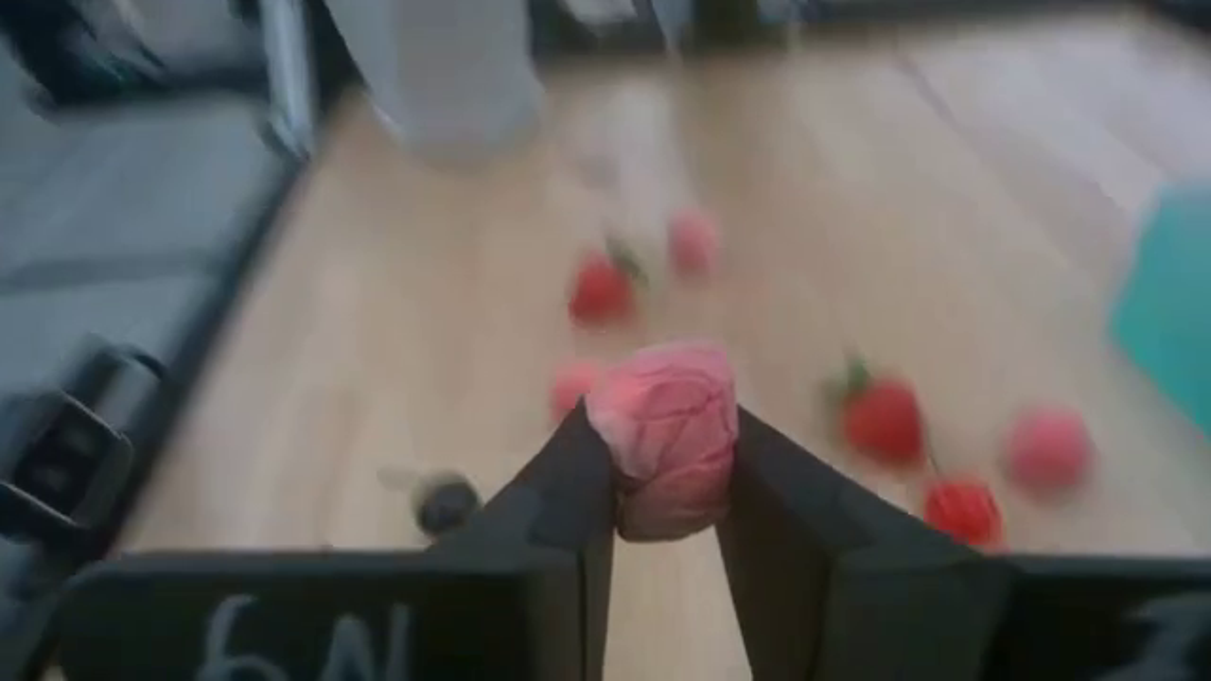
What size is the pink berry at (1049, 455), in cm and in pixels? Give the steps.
Real size ≈ 3.3 cm
Edge pixels: (1049, 407), (1049, 490)
Apparent size = 490 − 407 = 83 px
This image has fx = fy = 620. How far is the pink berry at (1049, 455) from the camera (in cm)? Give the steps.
Depth = focal length × real size ÷ apparent size = 620 × 3.3 ÷ 83 = 24.7 cm
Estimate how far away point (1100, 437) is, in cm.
25.7
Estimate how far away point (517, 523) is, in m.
0.064
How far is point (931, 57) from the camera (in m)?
0.516
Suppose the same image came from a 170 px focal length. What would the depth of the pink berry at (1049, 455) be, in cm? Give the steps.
Depth = focal length × real size ÷ apparent size = 170 × 3.3 ÷ 83 = 6.8 cm
